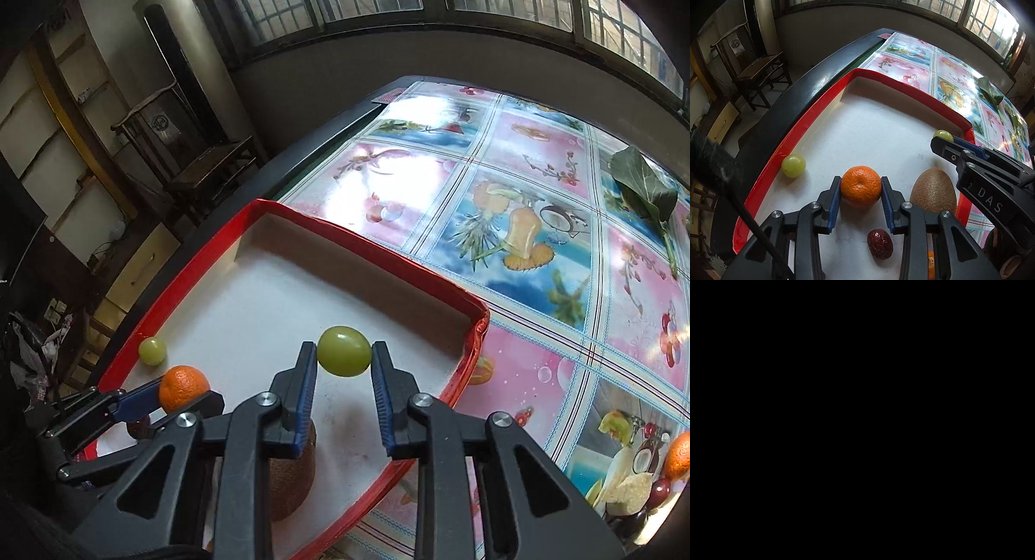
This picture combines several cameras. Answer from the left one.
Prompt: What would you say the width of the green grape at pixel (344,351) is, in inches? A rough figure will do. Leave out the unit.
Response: 1

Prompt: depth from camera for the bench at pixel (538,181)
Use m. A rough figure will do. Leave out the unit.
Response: 0.19

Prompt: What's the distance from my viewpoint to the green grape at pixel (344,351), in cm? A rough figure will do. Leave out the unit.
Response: 11

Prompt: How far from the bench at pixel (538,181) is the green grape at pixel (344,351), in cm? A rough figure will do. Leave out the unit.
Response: 24

